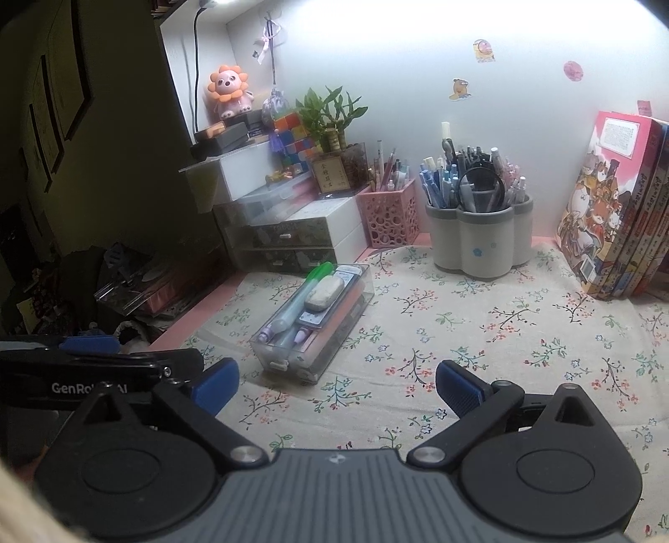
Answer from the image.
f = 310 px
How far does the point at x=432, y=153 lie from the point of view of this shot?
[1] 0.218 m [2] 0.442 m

[2]

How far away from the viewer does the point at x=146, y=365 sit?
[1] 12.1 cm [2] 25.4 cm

[1]

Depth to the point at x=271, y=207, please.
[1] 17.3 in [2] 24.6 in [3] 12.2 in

[1]

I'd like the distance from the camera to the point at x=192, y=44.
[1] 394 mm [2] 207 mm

[1]

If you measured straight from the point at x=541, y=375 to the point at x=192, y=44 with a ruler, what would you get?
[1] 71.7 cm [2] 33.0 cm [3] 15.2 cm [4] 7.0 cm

[1]

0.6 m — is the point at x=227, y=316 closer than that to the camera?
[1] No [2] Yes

[2]

